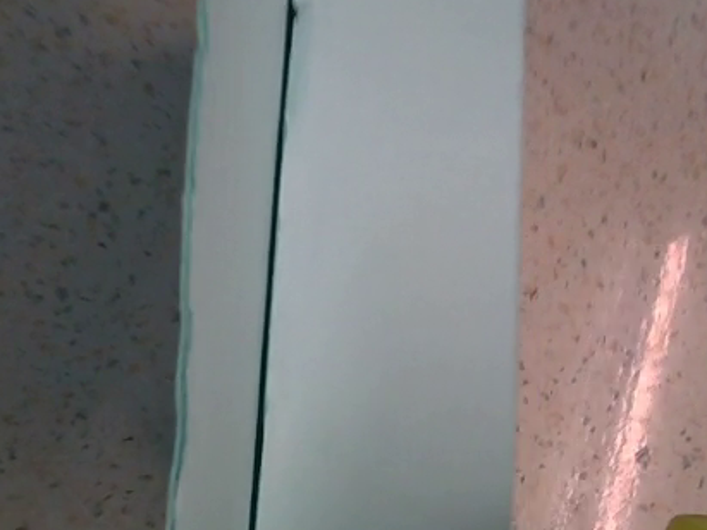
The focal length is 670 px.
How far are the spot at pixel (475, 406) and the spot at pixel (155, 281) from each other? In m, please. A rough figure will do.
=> approximately 0.13 meters
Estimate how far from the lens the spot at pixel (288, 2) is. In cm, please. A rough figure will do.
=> approximately 10 centimeters
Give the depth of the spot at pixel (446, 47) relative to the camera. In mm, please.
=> approximately 106 millimeters
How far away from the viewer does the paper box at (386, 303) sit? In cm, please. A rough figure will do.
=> approximately 10 centimeters
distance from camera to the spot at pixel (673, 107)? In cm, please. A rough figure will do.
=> approximately 23 centimeters
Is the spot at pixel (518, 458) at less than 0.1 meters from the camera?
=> no
